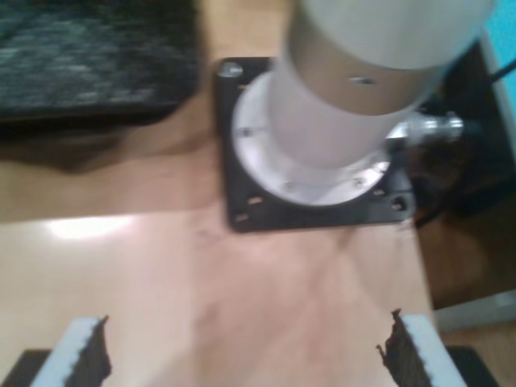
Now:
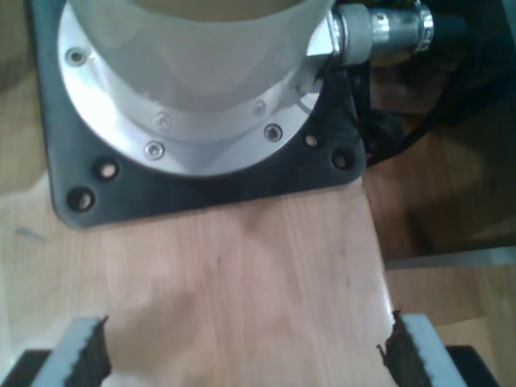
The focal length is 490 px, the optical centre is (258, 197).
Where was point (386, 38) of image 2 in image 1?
[432, 131]
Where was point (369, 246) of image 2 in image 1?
[414, 264]
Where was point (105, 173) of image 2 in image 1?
[254, 201]
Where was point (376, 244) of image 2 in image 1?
[419, 263]
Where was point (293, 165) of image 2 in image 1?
[370, 205]
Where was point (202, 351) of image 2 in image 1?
[307, 318]
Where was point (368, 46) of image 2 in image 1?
[422, 135]
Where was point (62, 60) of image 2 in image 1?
[235, 134]
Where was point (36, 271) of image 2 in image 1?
[210, 257]
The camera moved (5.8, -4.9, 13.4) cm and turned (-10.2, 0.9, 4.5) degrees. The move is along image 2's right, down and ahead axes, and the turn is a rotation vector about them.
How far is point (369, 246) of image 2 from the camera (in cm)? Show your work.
Match in image 1: (414, 264)
Lens distortion: small
With the camera's turn undone = (414, 264) rotated by (10.2, -0.9, -4.5) degrees = (406, 164)
Shift in y = 164 - 246 = -82 px
Pixels from centre = 164 - 197 = -33 px
Depth = (focal length * move down - pixels from centre * move ahead) / shift = (490 * (-4.9) - (-33) * 13.4) / (-82) = (-2401 - (-442.2)) / (-82) = -1958.8 / (-82) = 23.9 cm
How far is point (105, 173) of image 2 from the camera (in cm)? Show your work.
Match in image 1: (254, 201)
Lens distortion: small
With the camera's turn undone = (254, 201) rotated by (10.2, -0.9, -4.5) degrees = (243, 114)
Shift in x = 243 - 105 = 138 px
Pixels from centre = 243 - 258 = -15 px
Depth = (focal length * move right - pixels from centre * move ahead) / shift = (490 * 5.8 - (-15) * 13.4) / 138 = (2842 - (-201)) / 138 = 3043 / 138 = 22.1 cm
